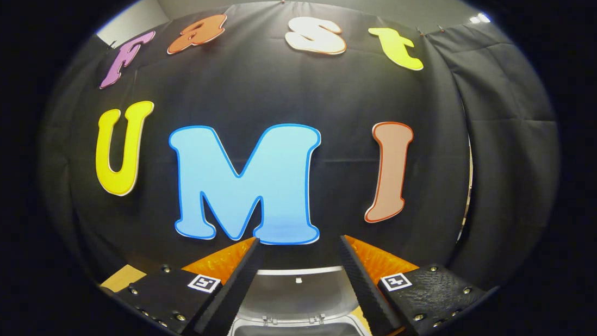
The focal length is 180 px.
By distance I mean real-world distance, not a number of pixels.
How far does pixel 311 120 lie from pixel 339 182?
0.165 meters

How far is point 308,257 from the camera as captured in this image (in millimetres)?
383

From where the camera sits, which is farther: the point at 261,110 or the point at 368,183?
the point at 368,183

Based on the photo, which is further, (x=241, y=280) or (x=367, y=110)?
(x=367, y=110)

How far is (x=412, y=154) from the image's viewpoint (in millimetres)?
417

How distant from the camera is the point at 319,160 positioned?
361 millimetres

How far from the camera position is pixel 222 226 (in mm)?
332

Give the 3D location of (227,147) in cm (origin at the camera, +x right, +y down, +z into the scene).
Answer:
(-14.7, -4.7, 33.1)

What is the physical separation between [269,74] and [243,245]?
0.392 meters

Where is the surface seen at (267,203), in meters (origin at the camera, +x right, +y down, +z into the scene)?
(-0.062, 0.080, 0.337)

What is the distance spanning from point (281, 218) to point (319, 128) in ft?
0.760

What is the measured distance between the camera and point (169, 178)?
31.9cm

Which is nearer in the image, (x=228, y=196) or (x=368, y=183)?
(x=228, y=196)

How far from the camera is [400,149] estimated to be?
401 millimetres

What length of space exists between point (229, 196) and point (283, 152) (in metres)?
0.148

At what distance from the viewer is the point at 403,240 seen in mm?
459

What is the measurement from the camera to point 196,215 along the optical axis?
324 millimetres

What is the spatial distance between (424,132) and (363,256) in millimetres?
498

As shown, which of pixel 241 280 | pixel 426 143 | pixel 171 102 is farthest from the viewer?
pixel 426 143

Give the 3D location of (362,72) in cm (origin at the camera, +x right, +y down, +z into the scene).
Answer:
(17.5, -29.3, 37.8)

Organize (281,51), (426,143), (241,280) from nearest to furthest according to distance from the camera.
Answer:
(241,280), (281,51), (426,143)

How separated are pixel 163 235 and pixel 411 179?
0.725m

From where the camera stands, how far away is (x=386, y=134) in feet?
1.266
